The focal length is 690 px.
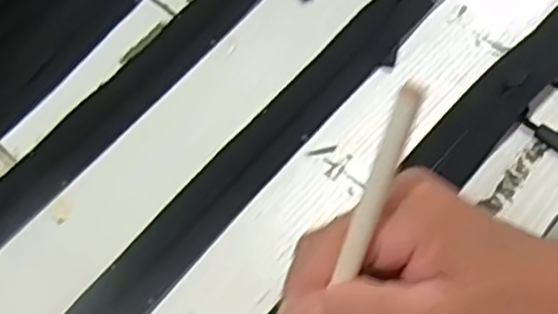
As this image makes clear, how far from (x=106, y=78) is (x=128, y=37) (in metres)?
0.03

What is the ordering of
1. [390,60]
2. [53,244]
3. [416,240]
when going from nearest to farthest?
[416,240] < [53,244] < [390,60]

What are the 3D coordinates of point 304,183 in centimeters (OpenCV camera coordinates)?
(1.3, 1.4, 35.5)

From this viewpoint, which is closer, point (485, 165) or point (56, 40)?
point (485, 165)

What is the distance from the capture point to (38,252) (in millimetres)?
340

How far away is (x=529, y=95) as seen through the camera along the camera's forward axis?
0.36 meters

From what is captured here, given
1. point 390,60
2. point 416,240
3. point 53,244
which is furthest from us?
point 390,60

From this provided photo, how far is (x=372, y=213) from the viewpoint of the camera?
0.829 feet

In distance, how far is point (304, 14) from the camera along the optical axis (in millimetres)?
402

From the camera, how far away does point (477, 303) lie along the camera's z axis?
0.25m

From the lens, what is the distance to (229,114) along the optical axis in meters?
0.38

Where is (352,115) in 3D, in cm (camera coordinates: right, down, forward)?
(3.9, -2.2, 36.8)

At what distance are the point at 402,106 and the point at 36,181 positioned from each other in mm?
214

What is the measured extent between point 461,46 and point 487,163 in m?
0.07

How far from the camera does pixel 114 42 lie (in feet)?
1.30

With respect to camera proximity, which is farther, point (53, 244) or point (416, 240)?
point (53, 244)

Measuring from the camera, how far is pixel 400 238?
25.7 centimetres

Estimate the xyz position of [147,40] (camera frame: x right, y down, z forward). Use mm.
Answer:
(-76, -67, 394)

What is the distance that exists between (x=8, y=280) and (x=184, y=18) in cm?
17.7

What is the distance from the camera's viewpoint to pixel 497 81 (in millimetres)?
366

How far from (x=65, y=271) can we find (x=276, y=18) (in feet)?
0.60

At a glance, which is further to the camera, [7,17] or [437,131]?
[7,17]

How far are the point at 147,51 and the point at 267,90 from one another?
0.242 ft
